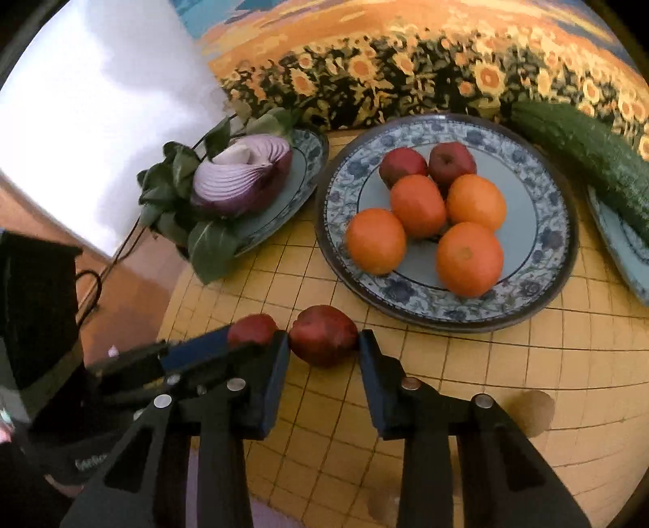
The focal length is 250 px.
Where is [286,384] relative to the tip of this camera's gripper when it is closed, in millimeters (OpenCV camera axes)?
(-24, 30, 7)

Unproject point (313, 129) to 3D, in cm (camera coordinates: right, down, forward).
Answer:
(-1.1, -13.7, 21.2)

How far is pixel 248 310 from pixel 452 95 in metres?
0.24

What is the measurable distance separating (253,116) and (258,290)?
21.4cm

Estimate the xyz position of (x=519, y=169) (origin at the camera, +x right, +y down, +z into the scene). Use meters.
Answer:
(0.141, -0.074, 0.129)

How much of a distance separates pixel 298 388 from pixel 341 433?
0.04 m

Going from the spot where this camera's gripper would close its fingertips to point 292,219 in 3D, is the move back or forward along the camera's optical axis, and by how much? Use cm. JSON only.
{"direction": "forward", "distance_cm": 6.2}

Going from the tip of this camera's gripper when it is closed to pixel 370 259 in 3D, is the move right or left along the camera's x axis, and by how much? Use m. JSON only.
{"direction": "right", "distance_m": 0.021}

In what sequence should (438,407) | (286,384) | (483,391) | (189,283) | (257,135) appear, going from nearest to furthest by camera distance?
(438,407) < (483,391) < (286,384) < (257,135) < (189,283)

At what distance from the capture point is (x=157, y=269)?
0.822 feet

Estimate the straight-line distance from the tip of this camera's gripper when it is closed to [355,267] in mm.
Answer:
42

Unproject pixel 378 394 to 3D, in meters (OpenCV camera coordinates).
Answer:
(0.018, 0.042, 0.077)

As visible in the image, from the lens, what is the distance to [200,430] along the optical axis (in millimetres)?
62

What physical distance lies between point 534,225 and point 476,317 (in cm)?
7.8

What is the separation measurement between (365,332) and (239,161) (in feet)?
0.50

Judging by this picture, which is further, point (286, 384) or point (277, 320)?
point (277, 320)

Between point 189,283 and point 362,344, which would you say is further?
point 189,283

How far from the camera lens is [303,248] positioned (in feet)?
0.58

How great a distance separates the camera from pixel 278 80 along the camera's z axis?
0.641 ft

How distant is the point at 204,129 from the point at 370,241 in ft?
1.09

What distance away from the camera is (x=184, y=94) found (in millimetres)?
240

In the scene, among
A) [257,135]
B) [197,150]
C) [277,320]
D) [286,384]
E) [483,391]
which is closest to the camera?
[483,391]

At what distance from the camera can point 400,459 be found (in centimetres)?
9.6

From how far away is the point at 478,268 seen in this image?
0.09 m

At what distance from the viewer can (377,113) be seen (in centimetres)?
20.1

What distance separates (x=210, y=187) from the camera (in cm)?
15.9
